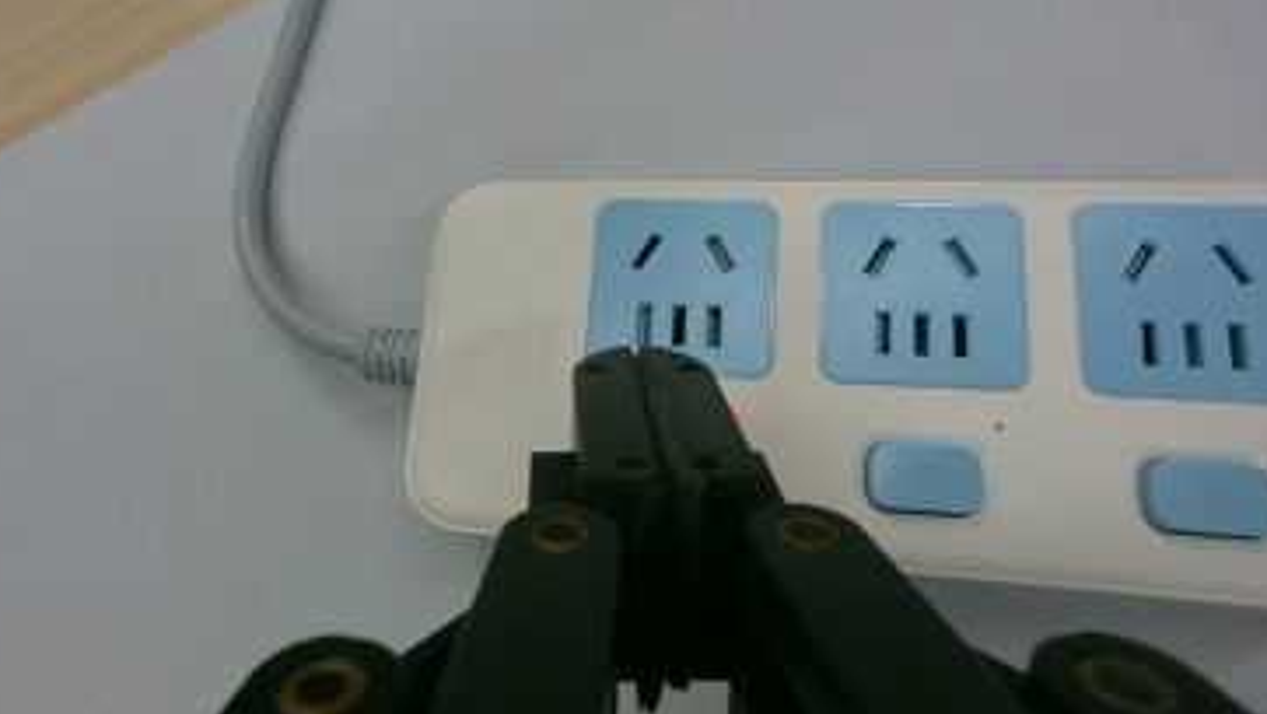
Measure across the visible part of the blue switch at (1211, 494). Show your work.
True span ≈ 1.1 cm
Edge pixels: (1211, 463), (1211, 537)
Apparent span = 537 − 463 = 74 px
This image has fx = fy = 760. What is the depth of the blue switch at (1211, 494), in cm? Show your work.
Distance from the camera = focal length × true span ÷ apparent span = 760 × 1.1 ÷ 74 = 11.3 cm
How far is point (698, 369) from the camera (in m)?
0.107
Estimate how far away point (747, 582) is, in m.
0.073
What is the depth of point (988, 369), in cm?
12.8
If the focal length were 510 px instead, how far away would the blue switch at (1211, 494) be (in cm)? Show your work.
Distance from the camera = focal length × true span ÷ apparent span = 510 × 1.1 ÷ 74 = 7.6 cm
